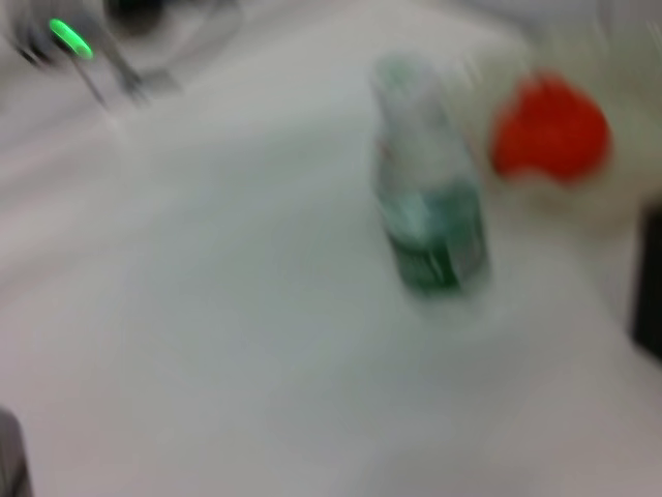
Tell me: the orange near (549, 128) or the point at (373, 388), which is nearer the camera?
The point at (373, 388).
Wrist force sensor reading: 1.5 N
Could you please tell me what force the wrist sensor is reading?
The wrist force sensor is reading 1.5 N.
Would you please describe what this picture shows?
A blurry view of a pale tabletop with a clear bottle with a green label, a bright red object beside it, and a small green light near the top left corner.
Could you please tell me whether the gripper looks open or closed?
It appears to be open
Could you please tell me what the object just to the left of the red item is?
A plastic bottle
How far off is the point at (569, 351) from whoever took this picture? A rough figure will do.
Approx. 37 cm.
